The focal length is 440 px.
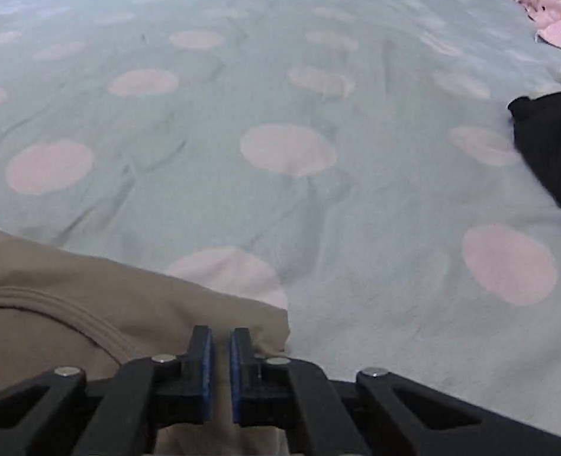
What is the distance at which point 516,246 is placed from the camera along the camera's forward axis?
0.27 metres

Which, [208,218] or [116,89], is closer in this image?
[208,218]

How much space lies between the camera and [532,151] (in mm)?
349

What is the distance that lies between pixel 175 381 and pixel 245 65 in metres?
0.42

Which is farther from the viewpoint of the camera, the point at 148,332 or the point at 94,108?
the point at 94,108

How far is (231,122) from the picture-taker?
0.36 m

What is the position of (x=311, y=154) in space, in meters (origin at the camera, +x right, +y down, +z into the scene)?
(0.024, -0.055, 0.330)

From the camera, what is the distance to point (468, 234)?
274 mm

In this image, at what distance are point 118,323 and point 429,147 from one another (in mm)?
295

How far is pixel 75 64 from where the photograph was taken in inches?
17.79

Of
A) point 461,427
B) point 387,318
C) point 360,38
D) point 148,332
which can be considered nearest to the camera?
point 461,427

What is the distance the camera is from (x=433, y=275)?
0.25 meters

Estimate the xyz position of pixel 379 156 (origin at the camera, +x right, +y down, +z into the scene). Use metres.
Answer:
(0.077, -0.055, 0.338)

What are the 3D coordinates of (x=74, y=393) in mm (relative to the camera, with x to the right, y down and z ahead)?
(-38, 32, 74)

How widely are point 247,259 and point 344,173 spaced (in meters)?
0.11

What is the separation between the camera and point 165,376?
0.09 metres

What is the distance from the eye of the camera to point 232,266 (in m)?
0.24

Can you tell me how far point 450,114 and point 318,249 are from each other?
246mm

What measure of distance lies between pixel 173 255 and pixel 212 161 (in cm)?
9.6

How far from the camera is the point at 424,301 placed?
231 millimetres

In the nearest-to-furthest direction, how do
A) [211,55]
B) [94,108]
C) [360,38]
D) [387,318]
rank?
[387,318], [94,108], [211,55], [360,38]

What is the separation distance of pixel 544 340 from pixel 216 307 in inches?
7.36

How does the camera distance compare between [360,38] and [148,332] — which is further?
[360,38]
